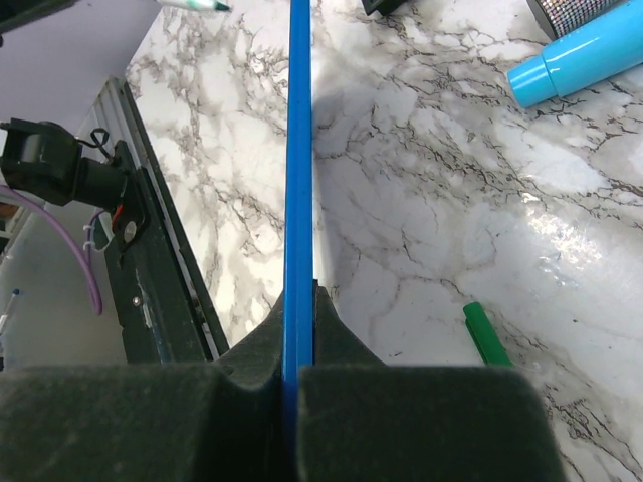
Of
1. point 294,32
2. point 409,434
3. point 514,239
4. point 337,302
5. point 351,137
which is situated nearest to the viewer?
point 409,434

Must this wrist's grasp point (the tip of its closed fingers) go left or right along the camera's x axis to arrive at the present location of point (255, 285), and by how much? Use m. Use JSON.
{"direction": "left", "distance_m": 0.058}

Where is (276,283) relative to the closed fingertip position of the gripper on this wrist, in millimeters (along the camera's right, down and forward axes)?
(-36, 16, 201)

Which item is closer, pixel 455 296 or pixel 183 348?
pixel 455 296

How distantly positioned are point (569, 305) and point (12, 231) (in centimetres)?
108.8

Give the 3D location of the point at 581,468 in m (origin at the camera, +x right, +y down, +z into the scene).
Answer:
(0.129, 0.113, 0.195)

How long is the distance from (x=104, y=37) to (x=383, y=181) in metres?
0.640

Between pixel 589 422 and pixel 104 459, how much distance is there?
237 mm

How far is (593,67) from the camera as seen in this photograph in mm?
211

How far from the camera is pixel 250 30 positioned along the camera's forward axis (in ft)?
1.540

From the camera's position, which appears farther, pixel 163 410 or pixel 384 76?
pixel 384 76

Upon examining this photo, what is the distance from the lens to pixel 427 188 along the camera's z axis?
0.922 feet

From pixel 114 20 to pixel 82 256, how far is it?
0.401 m

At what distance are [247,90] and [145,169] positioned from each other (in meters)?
0.211

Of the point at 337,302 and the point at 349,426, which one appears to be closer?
the point at 349,426

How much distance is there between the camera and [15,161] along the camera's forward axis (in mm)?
444

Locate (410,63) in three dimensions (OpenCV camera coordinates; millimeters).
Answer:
(69, -144, 315)

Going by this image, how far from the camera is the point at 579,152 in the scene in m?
0.226

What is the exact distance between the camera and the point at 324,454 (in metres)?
0.029

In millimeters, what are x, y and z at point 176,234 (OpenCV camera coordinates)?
(-177, -10, 472)

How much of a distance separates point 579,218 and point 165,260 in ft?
1.367

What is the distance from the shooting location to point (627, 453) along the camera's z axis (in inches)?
7.33

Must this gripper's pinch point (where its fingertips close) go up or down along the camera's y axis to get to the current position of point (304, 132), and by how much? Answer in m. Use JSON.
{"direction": "up", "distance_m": 0.047}

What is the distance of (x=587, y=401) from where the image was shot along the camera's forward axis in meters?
0.199

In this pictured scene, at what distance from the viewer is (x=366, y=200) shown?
12.27 inches

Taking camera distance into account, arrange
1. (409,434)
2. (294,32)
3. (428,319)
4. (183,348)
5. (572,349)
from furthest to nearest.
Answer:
(183,348) > (428,319) > (572,349) > (294,32) > (409,434)

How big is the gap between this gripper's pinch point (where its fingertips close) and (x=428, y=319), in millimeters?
137
